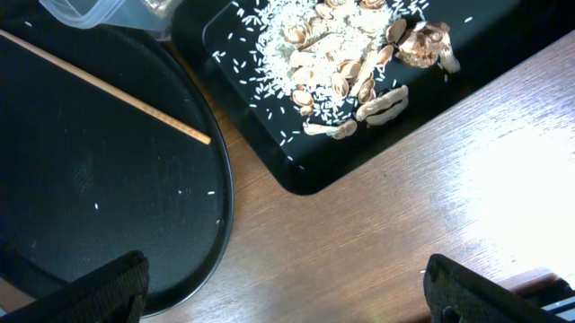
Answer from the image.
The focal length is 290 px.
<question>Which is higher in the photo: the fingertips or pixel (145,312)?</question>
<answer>The fingertips are higher in the photo.</answer>
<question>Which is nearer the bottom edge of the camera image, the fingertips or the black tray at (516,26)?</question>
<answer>The fingertips are closer to the bottom edge than the black tray at (516,26).</answer>
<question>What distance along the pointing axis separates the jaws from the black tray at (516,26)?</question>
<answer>Looks like 184 millimetres.</answer>
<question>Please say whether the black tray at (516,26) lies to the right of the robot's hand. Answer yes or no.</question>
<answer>yes</answer>
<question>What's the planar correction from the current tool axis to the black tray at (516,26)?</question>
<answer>Move the gripper 184 millimetres to the right and 73 millimetres up.</answer>
